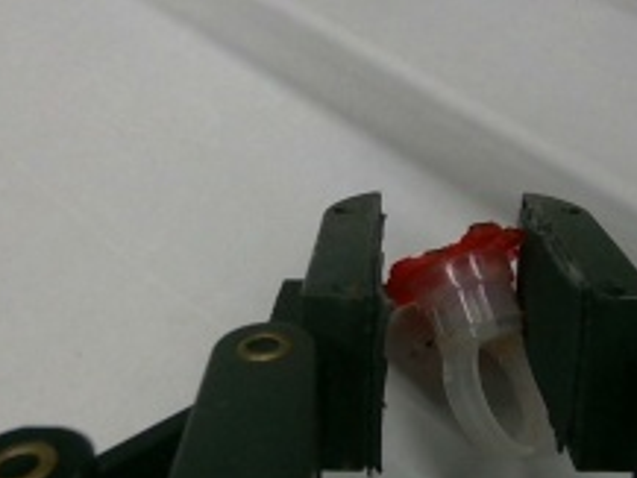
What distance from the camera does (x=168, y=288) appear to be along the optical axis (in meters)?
0.124

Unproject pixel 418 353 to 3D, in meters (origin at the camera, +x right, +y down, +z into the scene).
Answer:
(0.016, 0.018, 0.102)

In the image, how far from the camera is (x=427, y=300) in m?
0.084

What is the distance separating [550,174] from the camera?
0.397ft

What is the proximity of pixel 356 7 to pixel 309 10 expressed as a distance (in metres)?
0.011

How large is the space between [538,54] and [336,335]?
0.098 metres

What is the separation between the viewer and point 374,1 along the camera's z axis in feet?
0.494

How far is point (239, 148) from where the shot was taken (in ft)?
0.448

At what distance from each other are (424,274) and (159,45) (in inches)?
3.95

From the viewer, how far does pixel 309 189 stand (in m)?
0.129

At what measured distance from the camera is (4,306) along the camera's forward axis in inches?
5.05

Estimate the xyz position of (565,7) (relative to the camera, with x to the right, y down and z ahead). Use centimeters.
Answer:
(5.7, -5.4, 14.0)

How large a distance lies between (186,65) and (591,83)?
0.299 feet

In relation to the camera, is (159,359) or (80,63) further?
(80,63)

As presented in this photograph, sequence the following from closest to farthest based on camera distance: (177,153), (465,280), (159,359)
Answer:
(465,280), (159,359), (177,153)

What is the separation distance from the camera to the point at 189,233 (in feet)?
0.422

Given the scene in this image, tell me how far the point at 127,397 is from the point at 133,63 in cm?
7.9

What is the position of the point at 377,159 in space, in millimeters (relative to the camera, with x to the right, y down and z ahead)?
(12, -16, 129)

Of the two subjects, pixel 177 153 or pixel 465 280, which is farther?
pixel 177 153

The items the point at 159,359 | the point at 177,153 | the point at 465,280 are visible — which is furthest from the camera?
the point at 177,153

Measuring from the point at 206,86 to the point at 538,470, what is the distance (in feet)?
0.342

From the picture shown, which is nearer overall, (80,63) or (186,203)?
(186,203)

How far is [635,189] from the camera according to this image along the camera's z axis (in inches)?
4.57
